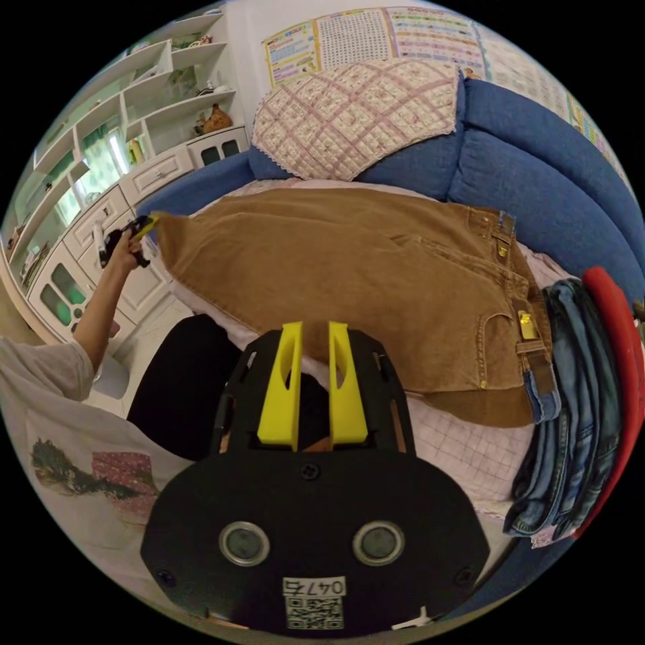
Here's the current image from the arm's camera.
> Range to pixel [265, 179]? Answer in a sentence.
Seen from the camera, pixel [265, 179] lies at a depth of 161.1 centimetres.
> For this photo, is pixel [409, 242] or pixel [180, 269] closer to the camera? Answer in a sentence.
Of pixel [409, 242] and pixel [180, 269], the one in front from the camera's view is pixel [409, 242].
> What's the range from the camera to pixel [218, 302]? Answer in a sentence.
The camera sees pixel [218, 302] at a depth of 68.4 centimetres.
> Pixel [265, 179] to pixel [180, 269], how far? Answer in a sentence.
Pixel [180, 269] lies at a distance from pixel [265, 179] of about 144.7 centimetres.
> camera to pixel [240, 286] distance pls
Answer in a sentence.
Measured from the camera, pixel [240, 286] is 68.9 centimetres away.
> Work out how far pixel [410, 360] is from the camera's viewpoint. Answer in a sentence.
By my estimate, pixel [410, 360] is 43.4 centimetres from the camera.
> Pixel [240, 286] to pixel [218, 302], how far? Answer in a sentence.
The Euclidean distance from pixel [240, 286] to pixel [218, 302] measures 11.1 centimetres.
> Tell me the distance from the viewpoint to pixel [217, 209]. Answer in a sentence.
From the viewpoint of this photo, pixel [217, 209] is 124.8 centimetres away.
